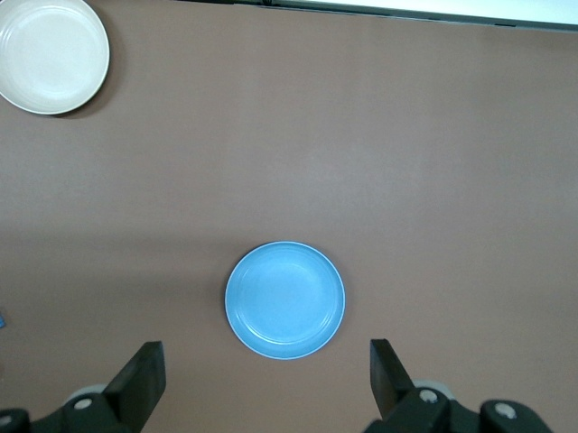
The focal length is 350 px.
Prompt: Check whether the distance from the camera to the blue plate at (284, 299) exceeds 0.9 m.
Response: no

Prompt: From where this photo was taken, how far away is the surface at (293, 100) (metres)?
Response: about 0.585 m

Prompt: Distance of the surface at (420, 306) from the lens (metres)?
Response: about 0.601 m

